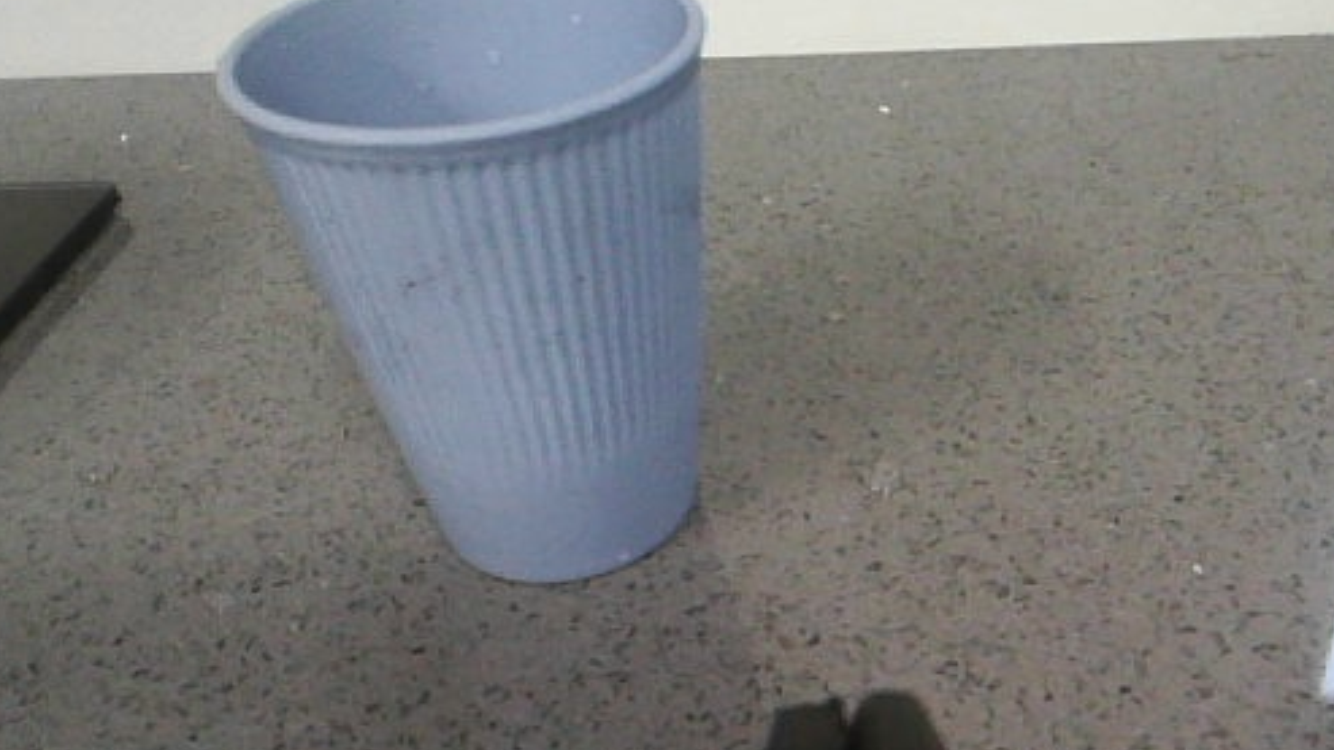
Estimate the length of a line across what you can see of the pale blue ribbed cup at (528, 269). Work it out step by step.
Real span ≈ 6.6 cm
Edge pixels: (315, 269), (699, 269)
Span in the image = 699 - 315 = 384 px
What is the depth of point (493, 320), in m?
0.224
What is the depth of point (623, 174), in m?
0.219
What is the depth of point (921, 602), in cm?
26.8
